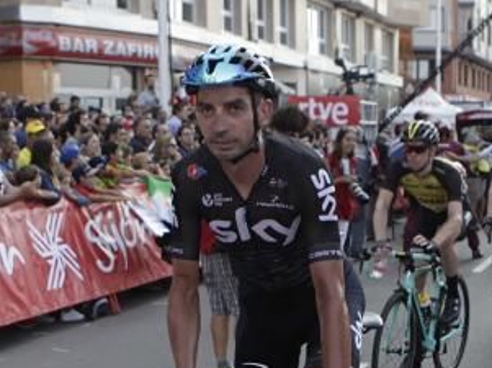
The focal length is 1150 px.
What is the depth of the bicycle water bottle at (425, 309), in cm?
832.0
